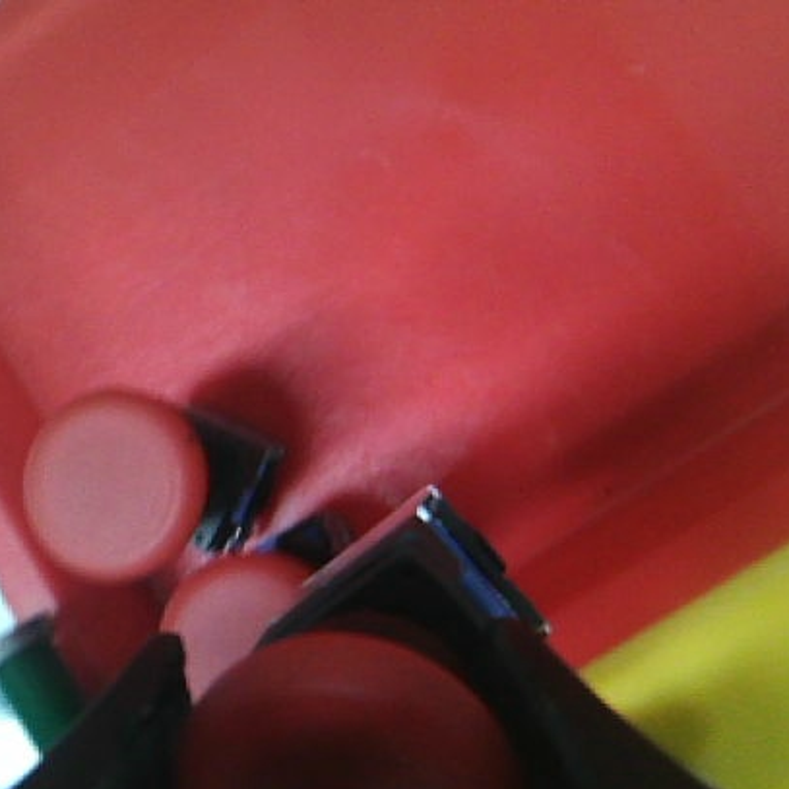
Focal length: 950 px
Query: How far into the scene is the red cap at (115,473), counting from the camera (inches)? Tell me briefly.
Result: The red cap at (115,473) lies at roughly 7.5 inches from the camera.
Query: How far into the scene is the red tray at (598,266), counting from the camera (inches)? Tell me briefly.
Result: The red tray at (598,266) lies at roughly 9.8 inches from the camera.
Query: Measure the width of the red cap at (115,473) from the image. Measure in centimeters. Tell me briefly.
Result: The span of the red cap at (115,473) from edge to edge is 3.7 centimeters.
